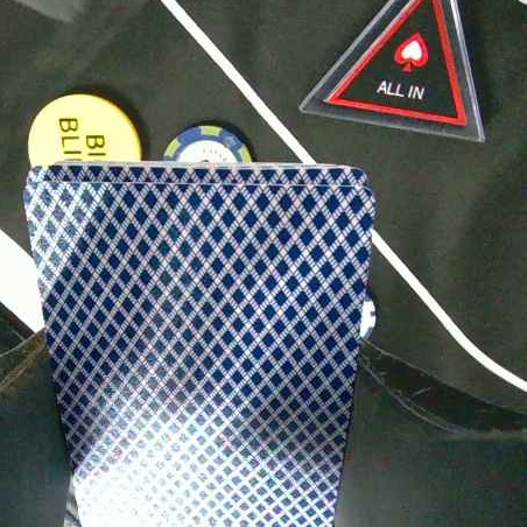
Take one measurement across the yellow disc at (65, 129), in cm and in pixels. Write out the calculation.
Actual span ≈ 4.6 cm
Edge pixels: (29, 131), (133, 126)
Span in pixels = √((133 − 29)² + (131 − 126)²) = 104 px
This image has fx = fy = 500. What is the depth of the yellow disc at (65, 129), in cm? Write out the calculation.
Distance from the camera = focal length × actual span ÷ span in pixels = 500 × 4.6 ÷ 104 = 22.1 cm
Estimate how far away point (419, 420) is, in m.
0.069
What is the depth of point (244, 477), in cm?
11.2
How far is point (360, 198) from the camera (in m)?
0.087
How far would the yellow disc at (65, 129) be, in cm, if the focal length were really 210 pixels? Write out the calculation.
Distance from the camera = focal length × actual span ÷ span in pixels = 210 × 4.6 ÷ 104 = 9.3 cm
